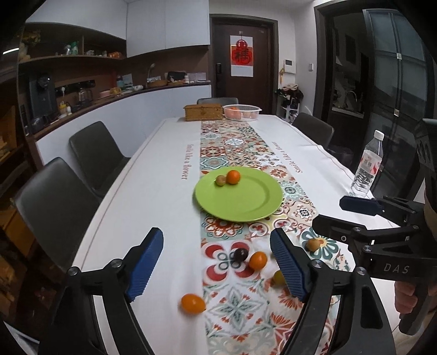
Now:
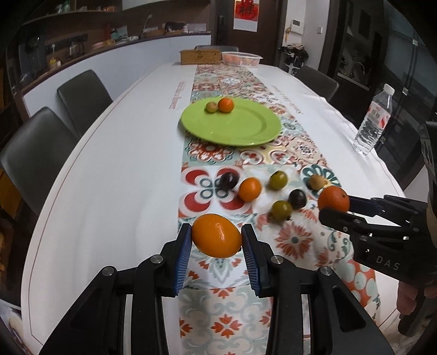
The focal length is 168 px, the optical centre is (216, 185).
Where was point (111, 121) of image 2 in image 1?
[129, 189]
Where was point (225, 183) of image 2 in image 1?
[238, 256]
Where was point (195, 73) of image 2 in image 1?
[200, 132]
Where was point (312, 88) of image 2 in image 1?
[309, 136]
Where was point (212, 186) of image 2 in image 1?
[227, 259]
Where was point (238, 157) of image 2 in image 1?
[247, 231]
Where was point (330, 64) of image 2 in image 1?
[324, 101]
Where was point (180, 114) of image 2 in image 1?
[193, 187]
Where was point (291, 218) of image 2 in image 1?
hidden
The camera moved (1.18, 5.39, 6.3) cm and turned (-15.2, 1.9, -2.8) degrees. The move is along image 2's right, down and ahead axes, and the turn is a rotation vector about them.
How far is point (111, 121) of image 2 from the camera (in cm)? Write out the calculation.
In image 1: (129, 189)
Lens distortion: too large to triangulate
Depth by eye ≈ 37.7 cm
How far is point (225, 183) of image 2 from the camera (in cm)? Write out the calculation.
In image 1: (238, 256)
Lens distortion: too large to triangulate
Depth by eye ≈ 23.1 cm
